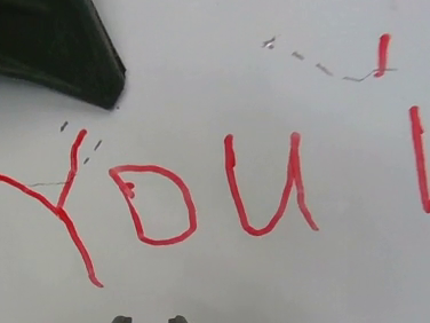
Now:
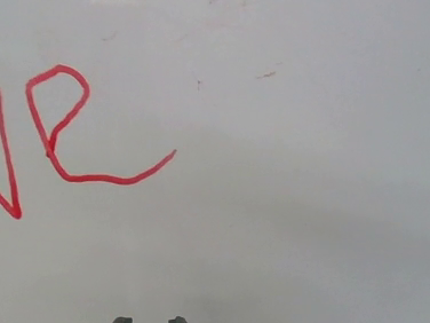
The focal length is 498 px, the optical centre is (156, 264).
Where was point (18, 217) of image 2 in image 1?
[429, 211]
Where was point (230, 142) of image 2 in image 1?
out of view
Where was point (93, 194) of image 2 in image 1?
out of view
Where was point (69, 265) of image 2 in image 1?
out of view
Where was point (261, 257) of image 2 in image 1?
out of view
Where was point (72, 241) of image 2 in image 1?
out of view
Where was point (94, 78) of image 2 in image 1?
out of view
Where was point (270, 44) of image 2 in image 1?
out of view
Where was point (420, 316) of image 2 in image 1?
out of view
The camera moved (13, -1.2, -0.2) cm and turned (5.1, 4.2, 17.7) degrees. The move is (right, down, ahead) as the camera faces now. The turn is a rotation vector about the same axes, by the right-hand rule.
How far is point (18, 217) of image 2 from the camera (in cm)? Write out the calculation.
Match in image 1: (429, 211)
Lens distortion: small
Corrected for the turn = (429, 211) rotated by (-5.1, -4.2, -17.7) degrees = (360, 185)
Disparity in x = 360 - 18 = 342 px
Pixels from centre = 360 - 156 = 204 px
Depth = (focal length × move right - pixels from centre × move ahead) / disparity = (498 × 13 - 204 × (-0.2)) / 342 = (6474 - (-40.8)) / 342 = 6514.8 / 342 = 19.0 cm
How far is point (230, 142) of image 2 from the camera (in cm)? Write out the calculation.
Match in image 1: out of view, so can't triangulate
Estimated depth ≈ 18.5 cm
